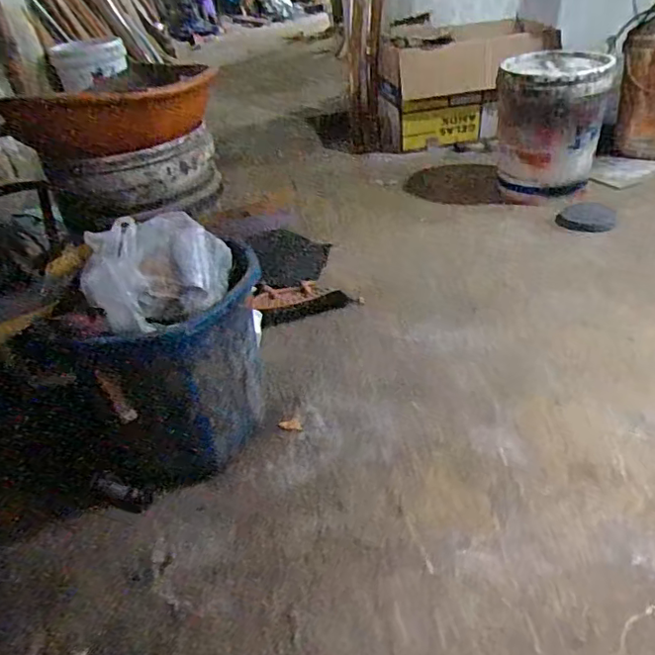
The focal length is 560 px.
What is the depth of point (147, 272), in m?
0.733
